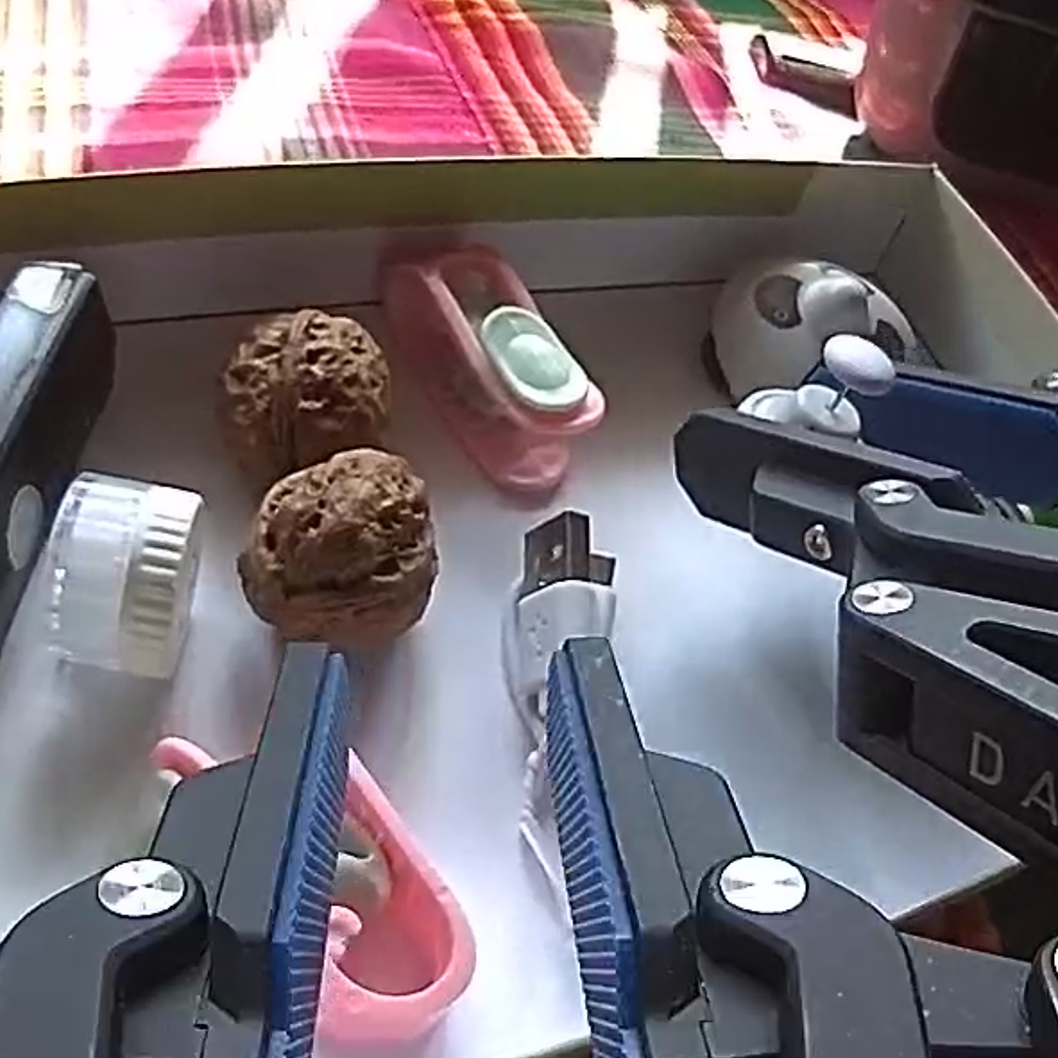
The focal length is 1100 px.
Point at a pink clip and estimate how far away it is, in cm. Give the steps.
Position in the image: (468, 328)
Endpoints: (411, 254), (569, 469)
Span in pixels = √((569 − 411)² + (469 − 254)²) = 267 px
Actual span ≈ 4.8 cm
Depth = focal length × actual span / span in pixels = 1100 × 4.8 / 267 = 19.8 cm
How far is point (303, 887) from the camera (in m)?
0.082
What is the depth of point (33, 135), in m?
0.234
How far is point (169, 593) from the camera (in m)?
0.139
